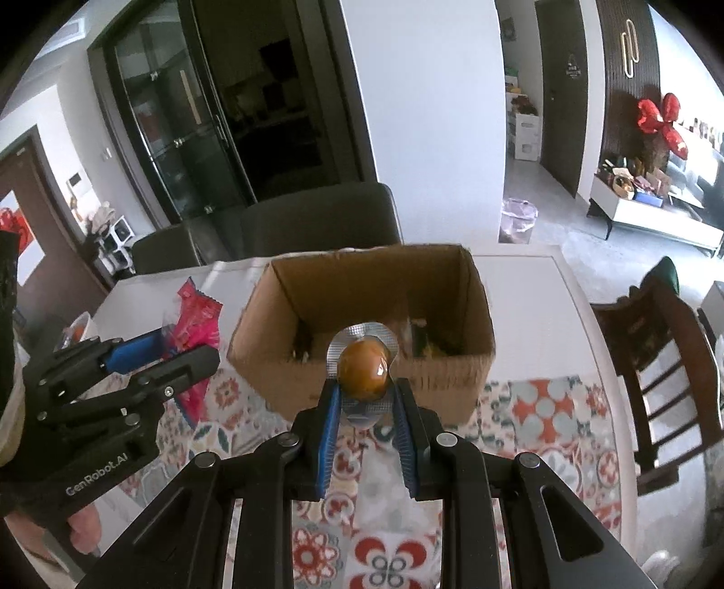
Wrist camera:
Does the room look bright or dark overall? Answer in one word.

Bright

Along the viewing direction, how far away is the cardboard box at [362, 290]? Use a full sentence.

The cardboard box at [362, 290] appears at a camera distance of 13.4 inches.

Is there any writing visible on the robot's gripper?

Yes, there is white lettering on the black gripper at the left.

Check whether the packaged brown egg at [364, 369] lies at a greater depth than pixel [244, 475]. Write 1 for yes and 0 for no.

1

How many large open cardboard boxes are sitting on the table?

Just one

